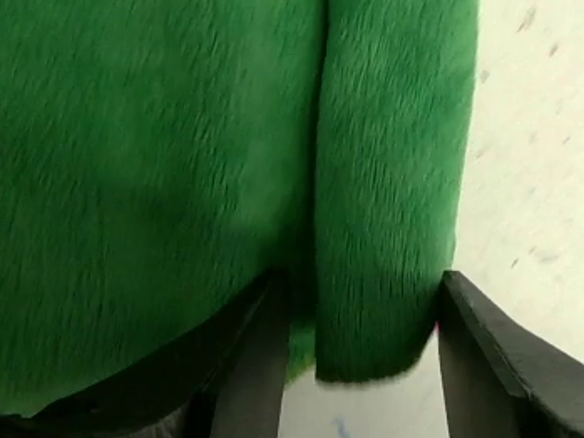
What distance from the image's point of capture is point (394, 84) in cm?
12.8

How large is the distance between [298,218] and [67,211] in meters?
0.046

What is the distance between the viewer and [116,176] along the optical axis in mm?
121

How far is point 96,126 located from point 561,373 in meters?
0.085

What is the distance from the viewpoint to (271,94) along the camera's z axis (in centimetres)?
12.9

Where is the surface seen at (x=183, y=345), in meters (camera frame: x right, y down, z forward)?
(-0.016, 0.019, 0.101)

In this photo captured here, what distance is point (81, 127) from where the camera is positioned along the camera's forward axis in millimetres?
116

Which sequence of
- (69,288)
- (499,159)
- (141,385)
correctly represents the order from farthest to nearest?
(499,159)
(69,288)
(141,385)

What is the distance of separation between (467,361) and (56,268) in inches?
2.88

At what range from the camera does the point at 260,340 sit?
0.114 m

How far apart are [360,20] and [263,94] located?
0.92 inches

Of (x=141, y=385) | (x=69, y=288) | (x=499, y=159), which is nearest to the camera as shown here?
(x=141, y=385)

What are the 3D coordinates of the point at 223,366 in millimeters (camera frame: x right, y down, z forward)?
(-9, 20, 92)

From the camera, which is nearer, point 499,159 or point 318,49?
point 318,49

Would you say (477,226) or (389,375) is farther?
(477,226)

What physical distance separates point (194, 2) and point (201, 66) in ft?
0.036

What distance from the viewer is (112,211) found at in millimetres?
123

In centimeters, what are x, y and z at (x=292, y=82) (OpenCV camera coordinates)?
(0.0, -2.7, 13.1)

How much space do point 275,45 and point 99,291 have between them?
0.056m

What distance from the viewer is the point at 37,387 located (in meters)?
0.126

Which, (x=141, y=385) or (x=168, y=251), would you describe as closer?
(x=141, y=385)

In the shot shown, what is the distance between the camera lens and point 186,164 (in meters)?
0.125

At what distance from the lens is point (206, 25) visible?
118 millimetres
